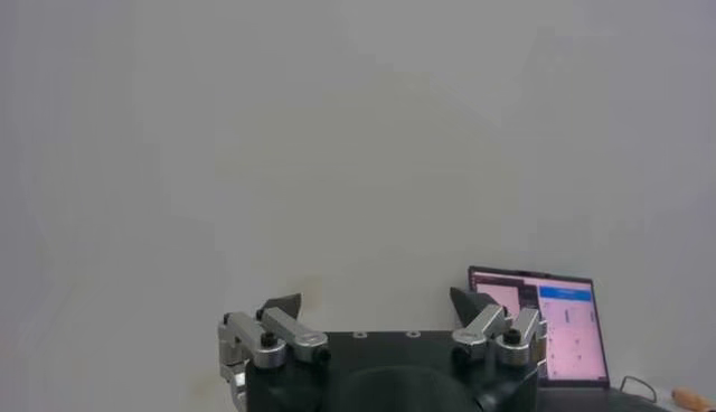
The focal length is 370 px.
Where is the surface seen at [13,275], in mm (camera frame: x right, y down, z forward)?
(-572, 108, 606)

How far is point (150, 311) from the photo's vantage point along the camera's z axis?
2.168ft

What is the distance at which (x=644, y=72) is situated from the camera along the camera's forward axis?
996 millimetres

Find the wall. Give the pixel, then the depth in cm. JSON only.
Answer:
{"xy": [378, 300], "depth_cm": 76.8}

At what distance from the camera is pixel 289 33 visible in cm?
73.2

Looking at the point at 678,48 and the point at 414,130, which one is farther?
the point at 678,48

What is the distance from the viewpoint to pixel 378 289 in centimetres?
76.9

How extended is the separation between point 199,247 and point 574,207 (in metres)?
0.864

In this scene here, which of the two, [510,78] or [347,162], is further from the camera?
[510,78]

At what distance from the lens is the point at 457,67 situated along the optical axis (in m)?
0.836

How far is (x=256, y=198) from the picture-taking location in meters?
0.710

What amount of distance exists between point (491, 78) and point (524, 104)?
0.104 m

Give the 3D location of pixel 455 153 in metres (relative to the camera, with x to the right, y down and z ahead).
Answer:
(0.210, -0.126, 0.831)

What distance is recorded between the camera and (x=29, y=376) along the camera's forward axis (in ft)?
1.974

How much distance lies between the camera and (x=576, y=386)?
79.9 centimetres

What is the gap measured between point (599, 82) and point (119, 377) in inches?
49.07

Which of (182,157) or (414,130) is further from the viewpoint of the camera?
(414,130)

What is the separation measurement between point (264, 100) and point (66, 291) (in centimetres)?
48.0
